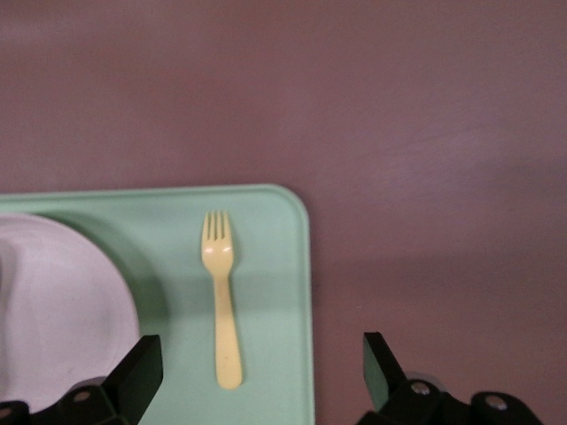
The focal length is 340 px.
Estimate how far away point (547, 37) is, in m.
0.277
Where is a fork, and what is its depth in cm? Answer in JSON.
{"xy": [222, 293], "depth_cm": 29.4}
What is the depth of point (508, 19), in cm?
27.5
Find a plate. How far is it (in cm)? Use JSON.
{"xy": [53, 302], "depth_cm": 29.3}
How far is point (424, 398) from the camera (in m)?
0.099
